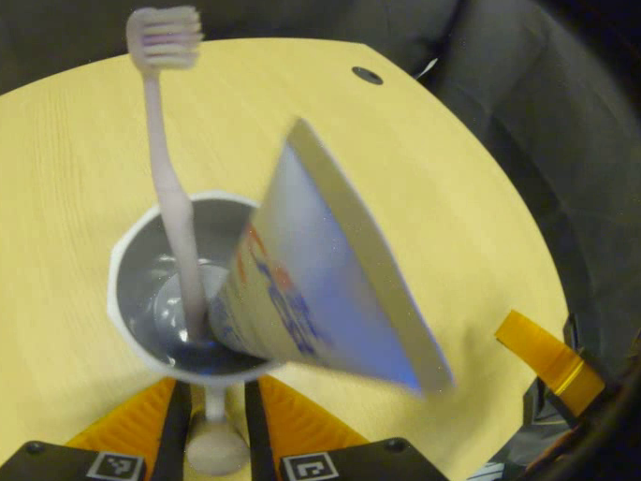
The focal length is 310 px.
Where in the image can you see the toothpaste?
(332,272)

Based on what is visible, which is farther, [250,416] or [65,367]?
[65,367]

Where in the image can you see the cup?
(174, 282)

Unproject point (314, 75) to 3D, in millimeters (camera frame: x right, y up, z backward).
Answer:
(15, 268, -374)

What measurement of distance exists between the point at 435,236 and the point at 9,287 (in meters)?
0.391

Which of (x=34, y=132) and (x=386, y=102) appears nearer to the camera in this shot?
(x=34, y=132)

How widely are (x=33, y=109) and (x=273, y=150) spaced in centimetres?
30.0

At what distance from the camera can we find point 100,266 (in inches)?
6.50

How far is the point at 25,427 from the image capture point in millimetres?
86

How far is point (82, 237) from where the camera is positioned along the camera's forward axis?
0.548 feet

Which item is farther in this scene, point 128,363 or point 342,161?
point 342,161

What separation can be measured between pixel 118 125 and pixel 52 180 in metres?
0.092

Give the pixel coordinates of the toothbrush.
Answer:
(169, 171)

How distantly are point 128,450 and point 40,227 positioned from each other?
0.697 ft

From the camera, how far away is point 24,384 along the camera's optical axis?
102 mm

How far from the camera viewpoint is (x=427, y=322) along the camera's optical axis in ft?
0.829

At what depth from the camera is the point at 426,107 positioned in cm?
46.9

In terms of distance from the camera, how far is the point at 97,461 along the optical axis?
39 mm

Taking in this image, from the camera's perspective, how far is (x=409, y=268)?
0.879ft

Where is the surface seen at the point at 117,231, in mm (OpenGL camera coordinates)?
(-147, 9, -181)
